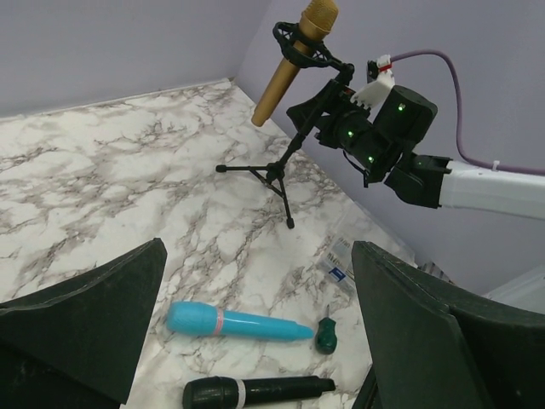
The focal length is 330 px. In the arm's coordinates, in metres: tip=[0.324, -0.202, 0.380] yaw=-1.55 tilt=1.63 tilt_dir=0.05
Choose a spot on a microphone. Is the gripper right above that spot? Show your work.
Microphone: pixel (318, 16)
Where the gripper would land: below the image
Offset right in the image ≈ 0.074 m
Offset up in the image ≈ 0.426 m
Image right, in the arm's axes = (cos(yaw), sin(yaw)) = (cos(-1.55), sin(-1.55)) = (0.021, -1.000)
Image up, in the arm's axes = (-sin(yaw), cos(yaw)) = (1.000, 0.021)
Move = offset right * image right + offset up * image up = 0.074 * (0.021, -1.000) + 0.426 * (1.000, 0.021) = (0.428, -0.065) m
New position = tip + move = (0.324, -0.202) + (0.428, -0.065) = (0.752, -0.267) m
Length of the move = sqrt(0.428^2 + (-0.065)^2) = 0.433 m
Lined up (within 0.02 m)? 0.433 >= 0.02, so no
